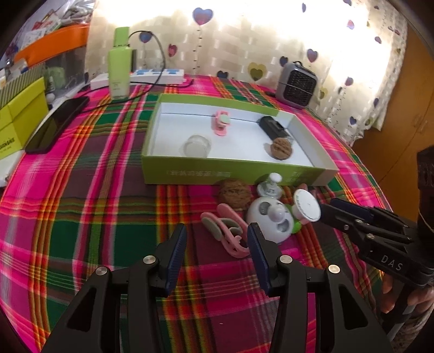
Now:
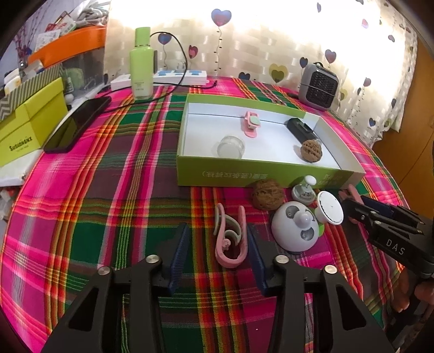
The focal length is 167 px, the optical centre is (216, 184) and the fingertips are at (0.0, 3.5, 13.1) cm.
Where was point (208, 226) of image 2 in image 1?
[172, 222]
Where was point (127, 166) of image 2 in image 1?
[100, 165]
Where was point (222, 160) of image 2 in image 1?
[185, 159]
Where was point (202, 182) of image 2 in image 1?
[168, 180]
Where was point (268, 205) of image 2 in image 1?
[234, 204]
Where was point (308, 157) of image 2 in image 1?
[278, 155]
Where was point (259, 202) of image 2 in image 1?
[226, 201]
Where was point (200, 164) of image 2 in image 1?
[164, 163]
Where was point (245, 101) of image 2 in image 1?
[217, 100]
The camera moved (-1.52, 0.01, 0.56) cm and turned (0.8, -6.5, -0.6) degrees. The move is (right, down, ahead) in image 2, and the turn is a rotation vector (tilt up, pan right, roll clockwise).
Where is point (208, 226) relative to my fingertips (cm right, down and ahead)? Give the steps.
Same point in image 1: (172, 222)
Lens distortion: small
With the camera's turn undone = (172, 222) rotated by (-0.8, 6.5, 0.6) degrees = (191, 223)
Shift in x = 191 - 208 = -17 px
Pixels from centre = 191 - 216 = -25 px
Depth = (focal length × move right - pixels from centre × move ahead) / shift = (167 × (-1.52) - (-25) × 0.56) / (-17) = (-253.84 - (-14)) / (-17) = -239.84 / (-17) = 14.1 cm
Right of the camera = (x - centre x) × depth / focal length = (208 - 216) × 14.1 / 167 = -0.7 cm
Down from the camera = (y - centre y) × depth / focal length = (226 - 184) × 14.1 / 167 = 3.5 cm
From the fingertips = (right, down, depth) - fingertips = (-0.7, 3.5, 14.1) - (0.0, 3.5, 13.1) = (-0.7, 0.0, 1.0) cm
Is that point where the fingertips would close? maybe
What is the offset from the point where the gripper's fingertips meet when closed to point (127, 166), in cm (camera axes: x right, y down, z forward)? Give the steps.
Same point in image 1: (100, 165)
Lens distortion: too large to triangulate
Depth ≈ 16.2 cm
Right of the camera ≈ -9.7 cm
Down from the camera ≈ -2.0 cm
From the fingertips = (right, down, depth) - fingertips = (-9.7, -2.0, 16.2) - (0.0, 3.5, 13.1) = (-9.7, -5.5, 3.1) cm
Is that point where the fingertips would close? no
